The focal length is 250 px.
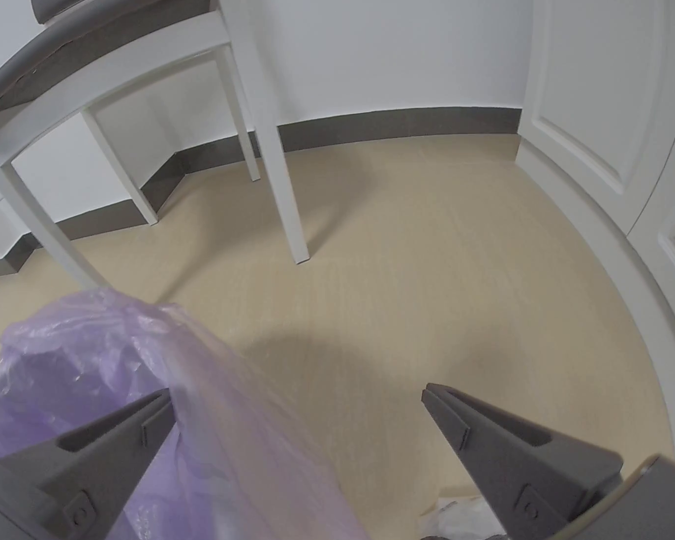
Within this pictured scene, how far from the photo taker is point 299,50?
55.4 cm

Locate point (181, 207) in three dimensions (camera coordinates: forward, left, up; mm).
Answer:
(642, 448, 181)

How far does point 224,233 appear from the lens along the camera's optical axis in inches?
21.20

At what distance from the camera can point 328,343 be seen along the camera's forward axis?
0.351 meters

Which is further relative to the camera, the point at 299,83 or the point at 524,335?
the point at 299,83

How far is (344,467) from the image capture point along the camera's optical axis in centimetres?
24.7

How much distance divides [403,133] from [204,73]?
2.090ft

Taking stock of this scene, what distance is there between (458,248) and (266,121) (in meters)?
0.372

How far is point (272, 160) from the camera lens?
0.306 metres

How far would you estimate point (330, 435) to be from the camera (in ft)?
0.892

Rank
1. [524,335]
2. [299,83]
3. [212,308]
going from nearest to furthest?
[524,335] → [212,308] → [299,83]

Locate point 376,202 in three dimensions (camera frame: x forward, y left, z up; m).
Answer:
(0.550, -0.087, 0.147)

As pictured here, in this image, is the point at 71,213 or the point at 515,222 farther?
the point at 71,213

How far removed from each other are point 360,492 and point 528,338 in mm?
298

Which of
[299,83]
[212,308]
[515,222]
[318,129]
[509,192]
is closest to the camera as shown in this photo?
[212,308]

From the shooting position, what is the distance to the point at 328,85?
0.639 m

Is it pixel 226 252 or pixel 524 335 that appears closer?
pixel 524 335

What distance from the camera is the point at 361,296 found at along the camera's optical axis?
398 mm

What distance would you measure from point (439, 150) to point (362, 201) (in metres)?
0.340

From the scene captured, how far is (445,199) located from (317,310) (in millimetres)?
376

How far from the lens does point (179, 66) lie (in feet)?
1.301

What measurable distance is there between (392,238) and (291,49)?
586mm

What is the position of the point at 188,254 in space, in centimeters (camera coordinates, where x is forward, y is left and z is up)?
(50.2, 32.6, 3.3)
